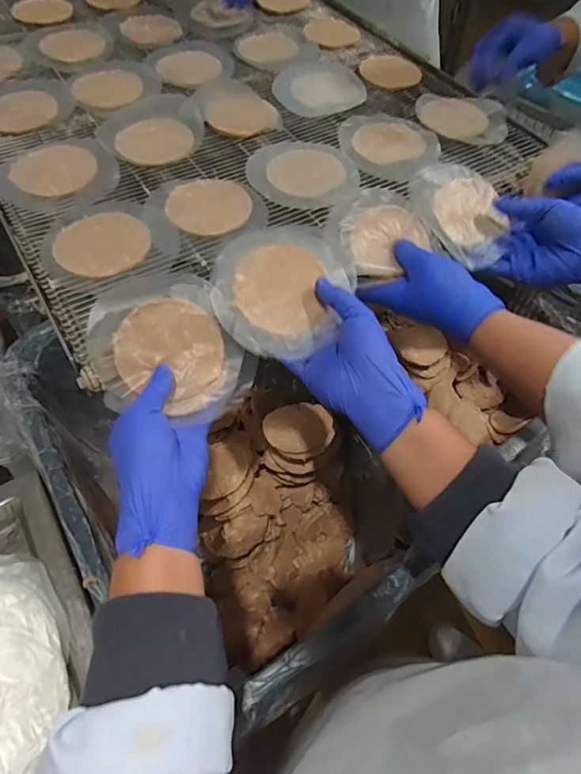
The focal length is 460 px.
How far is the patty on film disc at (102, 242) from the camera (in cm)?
43.5
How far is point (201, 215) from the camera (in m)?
0.46
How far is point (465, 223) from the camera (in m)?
0.48
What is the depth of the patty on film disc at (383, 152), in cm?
53.7
